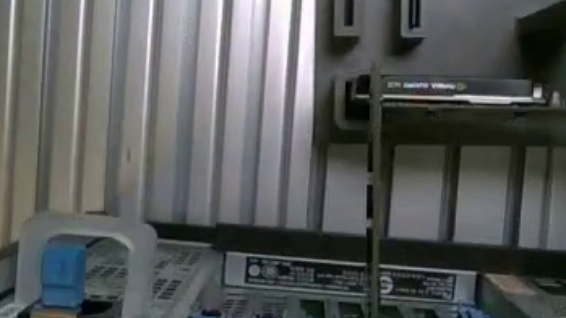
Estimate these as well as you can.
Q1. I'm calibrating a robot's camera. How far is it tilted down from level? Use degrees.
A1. 87 degrees.

